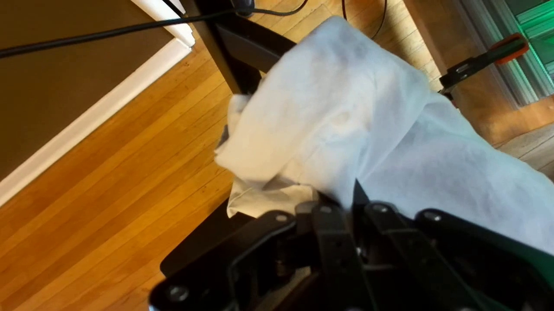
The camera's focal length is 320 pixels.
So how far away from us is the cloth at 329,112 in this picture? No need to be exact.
6 inches
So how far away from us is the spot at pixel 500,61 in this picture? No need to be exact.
16 inches
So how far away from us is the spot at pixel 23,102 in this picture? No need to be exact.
46 inches
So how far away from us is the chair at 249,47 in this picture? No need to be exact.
11 inches
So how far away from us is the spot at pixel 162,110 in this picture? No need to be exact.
55 inches
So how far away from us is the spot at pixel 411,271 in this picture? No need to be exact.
3 inches
